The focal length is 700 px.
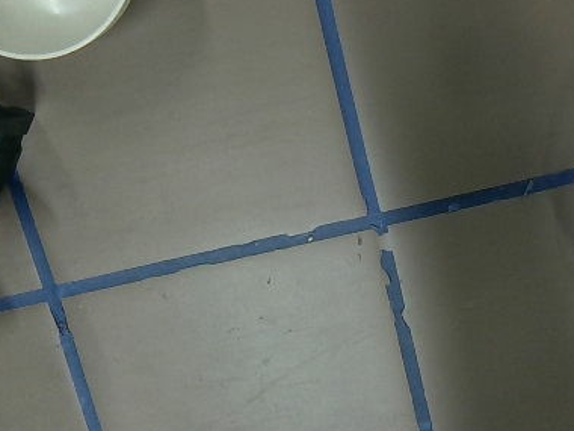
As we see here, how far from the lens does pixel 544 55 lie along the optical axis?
1.464ft

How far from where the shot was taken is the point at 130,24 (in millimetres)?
474

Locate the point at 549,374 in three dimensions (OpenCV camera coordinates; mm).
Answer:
(186, 113, 488)

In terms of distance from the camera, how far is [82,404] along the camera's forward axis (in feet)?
1.751

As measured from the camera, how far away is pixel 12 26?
1.486 feet

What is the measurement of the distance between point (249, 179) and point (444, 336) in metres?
0.177

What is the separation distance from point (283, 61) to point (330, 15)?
0.043m

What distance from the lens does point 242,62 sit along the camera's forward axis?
470 mm

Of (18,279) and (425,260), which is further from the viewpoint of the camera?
(18,279)

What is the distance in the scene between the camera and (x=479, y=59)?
0.452 meters

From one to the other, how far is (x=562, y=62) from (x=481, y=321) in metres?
0.184

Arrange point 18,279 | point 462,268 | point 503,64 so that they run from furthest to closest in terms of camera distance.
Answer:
1. point 18,279
2. point 462,268
3. point 503,64

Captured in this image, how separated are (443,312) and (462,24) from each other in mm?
196

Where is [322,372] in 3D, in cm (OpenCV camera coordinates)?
(2.6, 11.4, 50.7)

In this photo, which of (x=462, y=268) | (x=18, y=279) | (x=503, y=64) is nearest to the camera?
(x=503, y=64)

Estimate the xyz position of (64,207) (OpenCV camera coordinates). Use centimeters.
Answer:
(-15.6, -0.5, 50.5)

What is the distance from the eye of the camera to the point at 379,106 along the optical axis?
46.5 centimetres

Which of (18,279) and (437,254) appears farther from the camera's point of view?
(18,279)

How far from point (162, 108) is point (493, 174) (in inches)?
9.01

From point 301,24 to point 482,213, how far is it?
17.6 centimetres

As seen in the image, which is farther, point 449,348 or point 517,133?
point 449,348

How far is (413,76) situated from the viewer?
0.459 metres

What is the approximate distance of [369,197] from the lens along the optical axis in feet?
1.569
